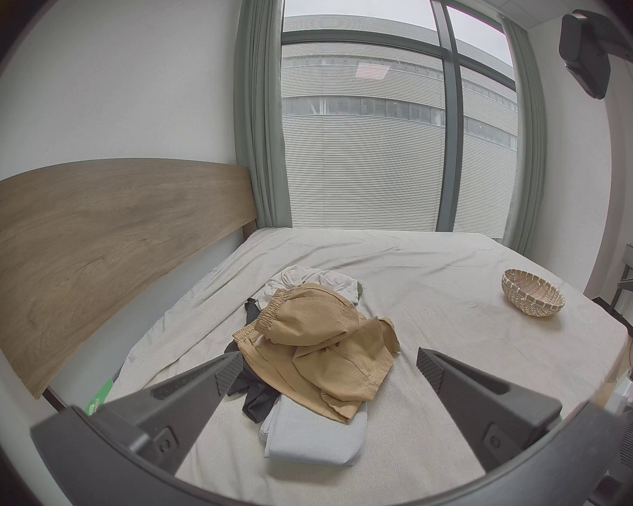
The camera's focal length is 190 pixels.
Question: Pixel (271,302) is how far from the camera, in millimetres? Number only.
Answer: 352

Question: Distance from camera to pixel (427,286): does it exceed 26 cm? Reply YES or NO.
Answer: YES

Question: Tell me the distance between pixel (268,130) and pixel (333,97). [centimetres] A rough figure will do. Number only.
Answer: 58

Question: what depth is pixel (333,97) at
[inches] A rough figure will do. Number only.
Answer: 47

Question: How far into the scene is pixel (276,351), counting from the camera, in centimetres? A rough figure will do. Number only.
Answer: 33

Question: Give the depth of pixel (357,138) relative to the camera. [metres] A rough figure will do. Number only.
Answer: 1.29

